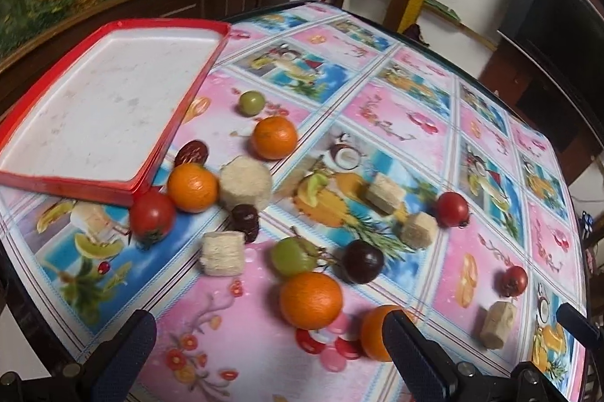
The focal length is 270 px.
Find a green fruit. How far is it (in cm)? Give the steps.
Pixel: (293, 255)
Edges: (271, 262), (316, 249)
Span in pixels = sqrt((316 - 271)^2 + (262 - 249)^2) = 47 px
Real span ≈ 2.7 cm
Depth = focal length * real span / span in pixels = 270 * 2.7 / 47 = 15.5 cm
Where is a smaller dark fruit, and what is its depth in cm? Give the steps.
Pixel: (361, 260)
Edges: (352, 281), (370, 244)
Span in pixels = sqrt((370 - 352)^2 + (281 - 244)^2) = 41 px
Real span ≈ 2.5 cm
Depth = focal length * real span / span in pixels = 270 * 2.5 / 41 = 16.5 cm
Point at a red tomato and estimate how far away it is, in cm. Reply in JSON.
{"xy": [152, 214], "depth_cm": 14.6}
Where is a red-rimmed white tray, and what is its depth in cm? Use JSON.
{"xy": [91, 133], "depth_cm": 19.4}
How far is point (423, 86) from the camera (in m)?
0.34
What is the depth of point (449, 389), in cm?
5.6
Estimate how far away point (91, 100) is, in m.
0.21
